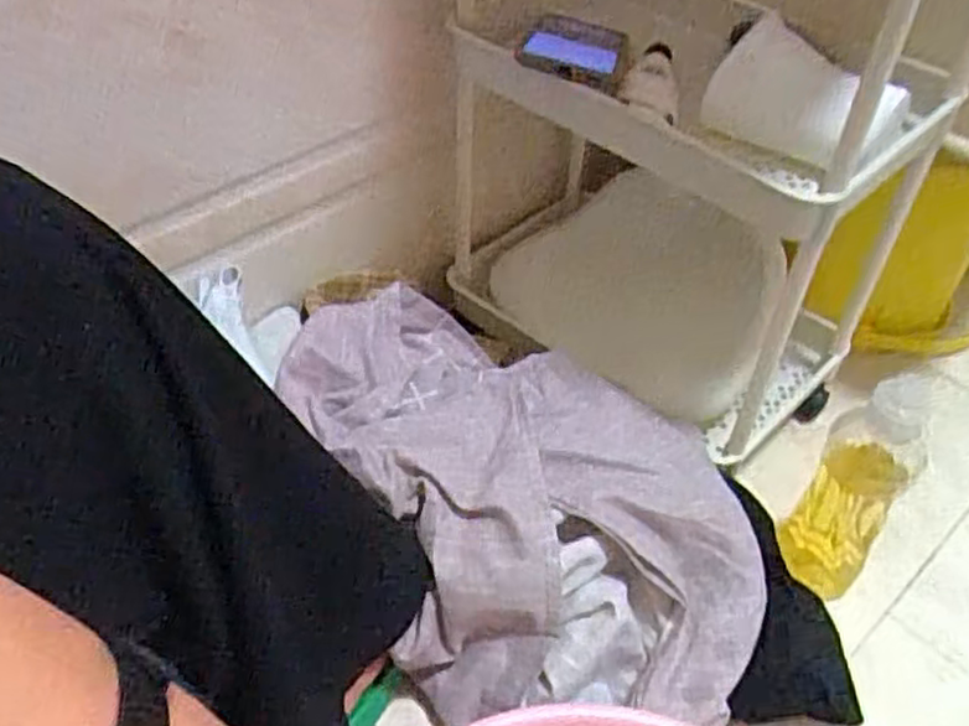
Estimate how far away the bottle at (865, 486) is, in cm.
67.5
